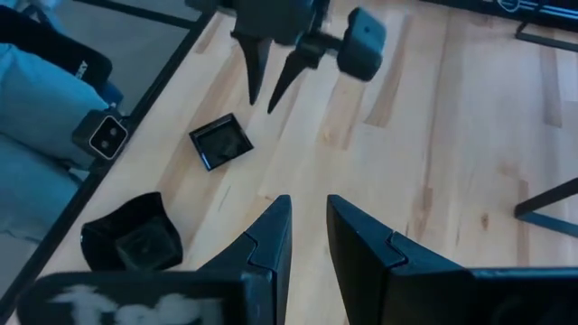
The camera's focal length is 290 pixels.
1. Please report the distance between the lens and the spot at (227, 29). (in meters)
Depth: 0.475 m.
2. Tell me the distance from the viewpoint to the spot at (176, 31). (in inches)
64.6 in, roughly.
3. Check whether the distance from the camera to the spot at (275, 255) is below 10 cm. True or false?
True.
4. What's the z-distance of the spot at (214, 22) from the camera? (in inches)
The spot at (214, 22) sits about 19.0 in away.
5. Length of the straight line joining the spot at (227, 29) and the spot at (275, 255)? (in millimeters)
Roughly 482 mm in a straight line.
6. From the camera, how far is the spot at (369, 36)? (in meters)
Its depth is about 0.253 m.
